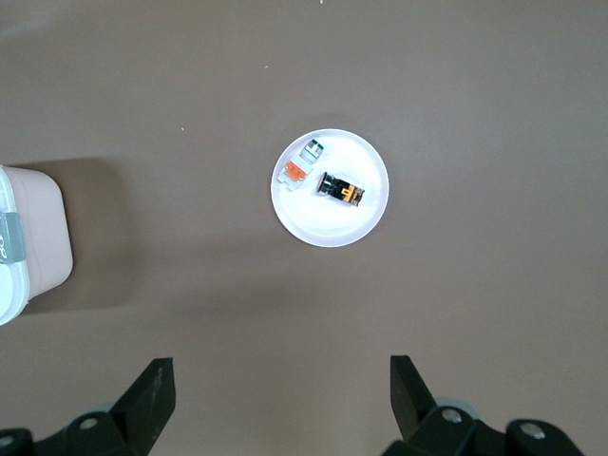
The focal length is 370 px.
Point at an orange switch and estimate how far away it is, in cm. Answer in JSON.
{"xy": [296, 171], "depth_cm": 56.6}
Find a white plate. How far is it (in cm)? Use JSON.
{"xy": [323, 222], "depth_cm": 60.1}
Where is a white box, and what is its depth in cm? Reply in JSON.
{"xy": [34, 238], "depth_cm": 52.9}
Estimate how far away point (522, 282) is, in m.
0.595
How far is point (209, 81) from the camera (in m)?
0.585
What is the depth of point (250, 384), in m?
0.638
